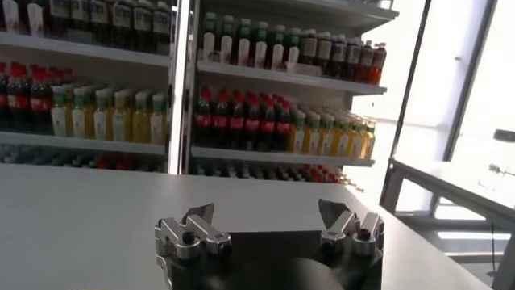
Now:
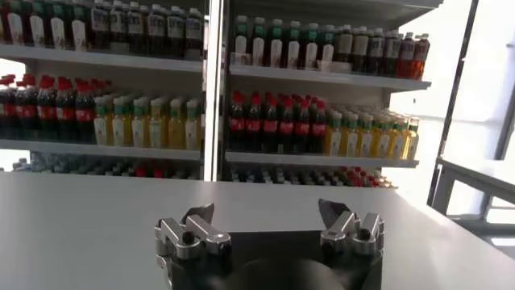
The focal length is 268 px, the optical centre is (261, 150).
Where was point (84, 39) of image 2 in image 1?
[41, 23]
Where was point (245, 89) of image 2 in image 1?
[213, 85]
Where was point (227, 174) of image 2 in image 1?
[193, 169]
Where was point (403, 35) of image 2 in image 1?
[363, 42]
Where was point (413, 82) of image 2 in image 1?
[371, 87]
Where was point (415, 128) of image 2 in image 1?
[372, 129]
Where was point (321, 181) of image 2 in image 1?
[286, 177]
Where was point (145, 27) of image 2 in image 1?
[109, 17]
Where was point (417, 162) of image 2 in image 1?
[373, 162]
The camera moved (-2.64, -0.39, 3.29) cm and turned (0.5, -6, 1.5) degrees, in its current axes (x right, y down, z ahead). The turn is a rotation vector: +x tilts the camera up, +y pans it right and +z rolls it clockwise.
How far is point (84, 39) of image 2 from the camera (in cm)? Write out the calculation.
In image 1: (41, 23)
Lens distortion: small
Without the rotation = (41, 23) rotated by (-0.5, 6, -1.5) degrees = (82, 40)
Parallax in x = 82 − 84 = -2 px, too small to triangulate
Depth ≈ 103.0 cm
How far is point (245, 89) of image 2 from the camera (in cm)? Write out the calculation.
In image 1: (213, 85)
Lens distortion: small
Without the rotation = (213, 85) rotated by (-0.5, 6, -1.5) degrees = (240, 89)
Parallax in x = 240 − 245 = -5 px, too small to triangulate
Depth ≈ 142.4 cm
